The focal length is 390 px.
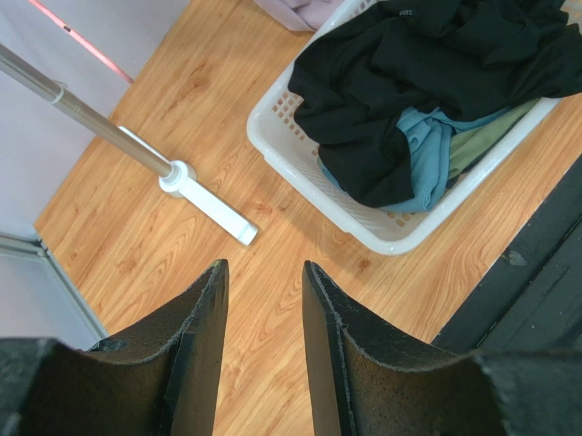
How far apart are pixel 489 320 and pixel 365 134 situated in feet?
0.817

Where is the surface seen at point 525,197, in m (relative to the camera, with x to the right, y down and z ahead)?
(0.265, -0.024, 0.460)

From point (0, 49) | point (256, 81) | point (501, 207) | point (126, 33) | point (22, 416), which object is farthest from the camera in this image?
point (126, 33)

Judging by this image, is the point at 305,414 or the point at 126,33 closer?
the point at 305,414

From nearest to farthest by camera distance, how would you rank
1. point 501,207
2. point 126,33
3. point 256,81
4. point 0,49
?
point 0,49 → point 501,207 → point 256,81 → point 126,33

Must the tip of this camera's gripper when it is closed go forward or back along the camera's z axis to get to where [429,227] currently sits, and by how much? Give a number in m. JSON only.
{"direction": "forward", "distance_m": 0.241}

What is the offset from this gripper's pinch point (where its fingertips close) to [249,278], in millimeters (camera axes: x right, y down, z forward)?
(-51, 66, 414)

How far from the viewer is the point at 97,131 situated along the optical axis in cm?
48.4

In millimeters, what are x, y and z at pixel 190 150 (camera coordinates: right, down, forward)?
(-174, -116, 666)

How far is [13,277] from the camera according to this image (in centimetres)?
68.5

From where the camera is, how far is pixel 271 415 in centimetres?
50.2

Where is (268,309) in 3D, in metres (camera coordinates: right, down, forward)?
(-0.032, 0.126, 0.541)

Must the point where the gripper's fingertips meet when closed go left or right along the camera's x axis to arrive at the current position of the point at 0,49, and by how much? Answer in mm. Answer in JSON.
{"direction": "left", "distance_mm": 270}

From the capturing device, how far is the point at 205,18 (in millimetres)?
734

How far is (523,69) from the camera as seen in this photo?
36.9cm

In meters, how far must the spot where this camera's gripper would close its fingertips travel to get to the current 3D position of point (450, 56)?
0.325

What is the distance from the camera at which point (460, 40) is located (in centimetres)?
36.5

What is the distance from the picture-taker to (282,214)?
0.569 m

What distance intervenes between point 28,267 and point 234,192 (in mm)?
469

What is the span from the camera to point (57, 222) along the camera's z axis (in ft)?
2.466

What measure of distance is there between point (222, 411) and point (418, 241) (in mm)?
351

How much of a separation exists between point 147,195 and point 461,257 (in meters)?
0.503

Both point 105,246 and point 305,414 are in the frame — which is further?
point 105,246

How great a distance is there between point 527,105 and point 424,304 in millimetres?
235

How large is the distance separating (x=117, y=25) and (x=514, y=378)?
819 millimetres

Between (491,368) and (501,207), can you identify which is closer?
(491,368)

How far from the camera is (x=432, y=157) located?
1.344 feet
